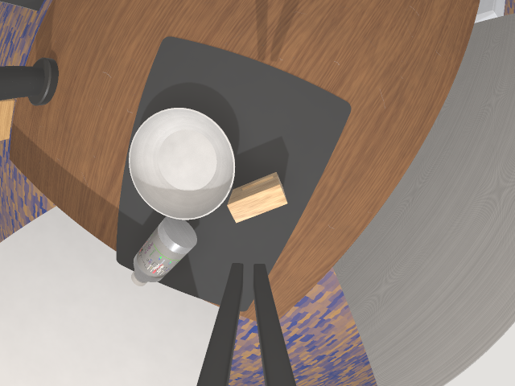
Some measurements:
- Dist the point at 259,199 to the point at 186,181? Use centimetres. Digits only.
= 11.2
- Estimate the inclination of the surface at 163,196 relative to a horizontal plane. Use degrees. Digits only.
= 45
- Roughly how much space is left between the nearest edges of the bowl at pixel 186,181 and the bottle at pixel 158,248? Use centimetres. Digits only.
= 0.9
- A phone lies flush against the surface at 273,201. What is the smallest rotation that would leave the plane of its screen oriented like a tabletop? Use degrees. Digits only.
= 0
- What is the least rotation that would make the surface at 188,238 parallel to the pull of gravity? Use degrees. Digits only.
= 0
